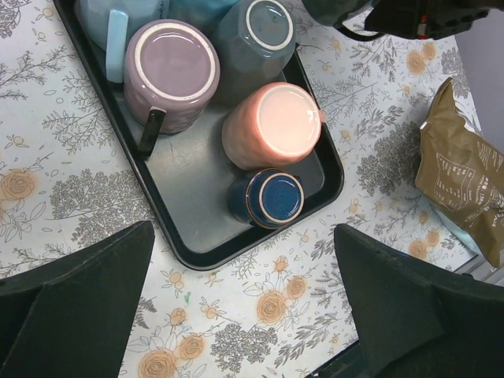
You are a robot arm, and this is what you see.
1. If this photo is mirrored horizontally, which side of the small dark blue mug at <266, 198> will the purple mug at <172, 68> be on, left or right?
right
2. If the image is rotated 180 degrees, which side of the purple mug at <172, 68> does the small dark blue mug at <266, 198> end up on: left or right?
left
